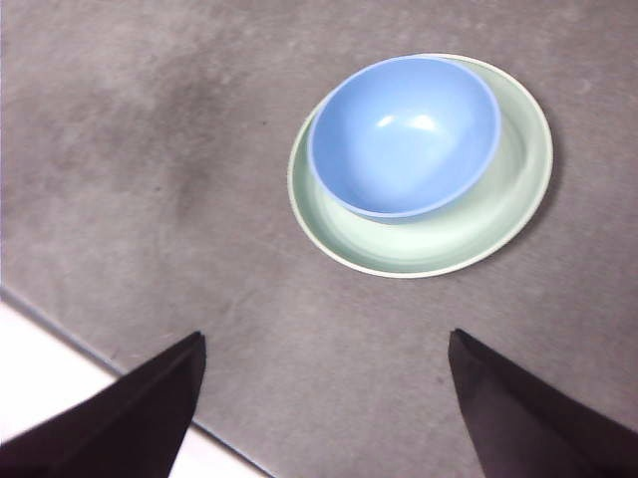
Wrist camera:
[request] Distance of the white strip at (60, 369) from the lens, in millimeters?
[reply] Approximately 390 millimeters.
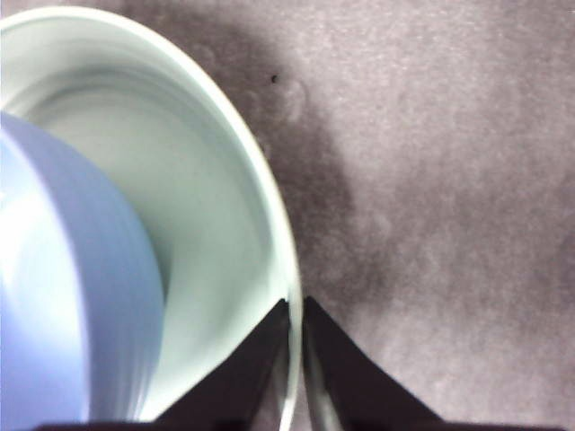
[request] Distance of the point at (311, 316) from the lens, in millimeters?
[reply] Approximately 107 millimeters.
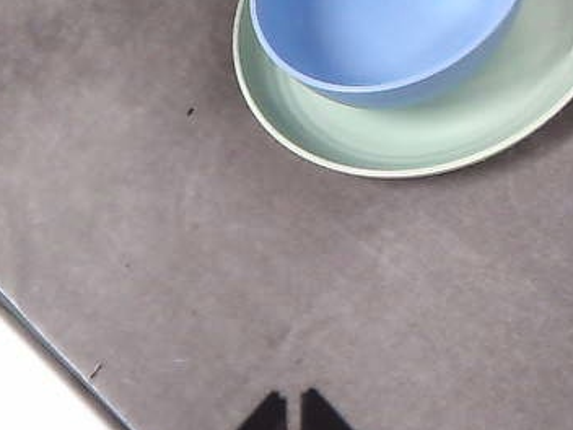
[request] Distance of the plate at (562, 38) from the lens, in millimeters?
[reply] Approximately 364 millimeters.
